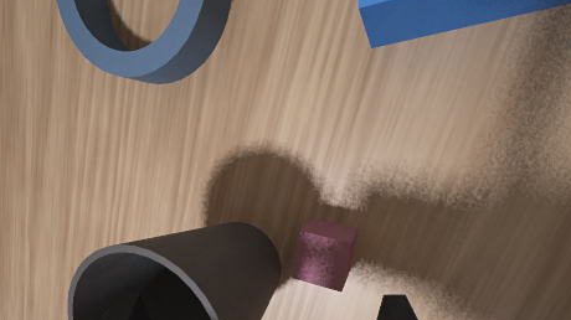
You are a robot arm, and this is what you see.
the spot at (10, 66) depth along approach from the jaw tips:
17.5 cm
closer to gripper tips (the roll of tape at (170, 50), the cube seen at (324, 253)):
the cube
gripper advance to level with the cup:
2.8 cm
